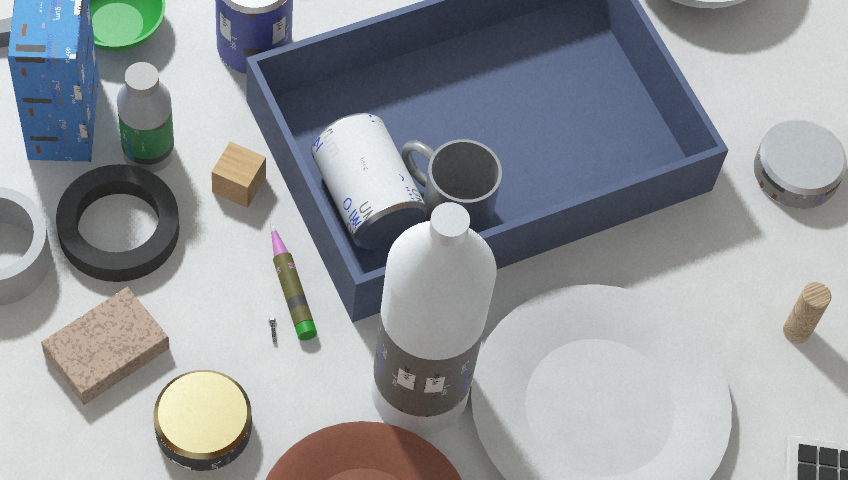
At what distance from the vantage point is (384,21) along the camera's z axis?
1.831 m

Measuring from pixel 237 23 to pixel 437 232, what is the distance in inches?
17.52

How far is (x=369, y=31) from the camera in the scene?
72.21 inches

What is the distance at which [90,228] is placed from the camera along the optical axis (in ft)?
5.835

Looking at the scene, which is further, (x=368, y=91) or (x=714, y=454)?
(x=368, y=91)

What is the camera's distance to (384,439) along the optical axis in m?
1.685

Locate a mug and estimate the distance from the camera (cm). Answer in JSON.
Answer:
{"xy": [458, 178], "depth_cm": 181.0}

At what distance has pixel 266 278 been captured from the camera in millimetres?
1767

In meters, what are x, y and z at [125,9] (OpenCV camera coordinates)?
(-0.296, -0.229, 1.897)

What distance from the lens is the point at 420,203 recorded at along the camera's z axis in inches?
68.73

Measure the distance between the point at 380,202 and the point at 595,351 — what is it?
240mm

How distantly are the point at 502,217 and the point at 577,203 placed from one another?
97mm

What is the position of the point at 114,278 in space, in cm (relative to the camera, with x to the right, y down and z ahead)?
(-28.3, 3.5, 174.8)

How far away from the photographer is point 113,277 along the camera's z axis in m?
1.746

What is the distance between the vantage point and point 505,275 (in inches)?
70.40

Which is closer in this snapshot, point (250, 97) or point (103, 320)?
point (103, 320)

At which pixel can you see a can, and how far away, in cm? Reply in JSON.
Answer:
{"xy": [203, 420], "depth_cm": 165.6}

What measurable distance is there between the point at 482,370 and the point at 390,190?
0.601 ft

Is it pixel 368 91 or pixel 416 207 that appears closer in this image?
pixel 416 207
